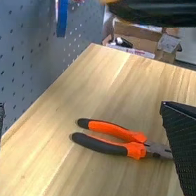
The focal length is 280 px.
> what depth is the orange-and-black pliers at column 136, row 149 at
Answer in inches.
That's 15 in.
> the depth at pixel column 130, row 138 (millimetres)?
Around 407 mm.
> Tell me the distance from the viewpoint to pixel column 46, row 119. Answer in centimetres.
It's roughly 42 cm from the lens.
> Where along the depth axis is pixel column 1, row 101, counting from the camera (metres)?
Somewhere near 0.35 m.
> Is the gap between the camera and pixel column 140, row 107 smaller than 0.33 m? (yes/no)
No.
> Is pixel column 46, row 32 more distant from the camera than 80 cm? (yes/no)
No.
